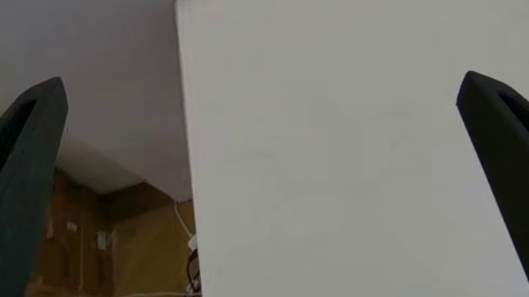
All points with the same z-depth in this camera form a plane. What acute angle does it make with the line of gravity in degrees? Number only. 57
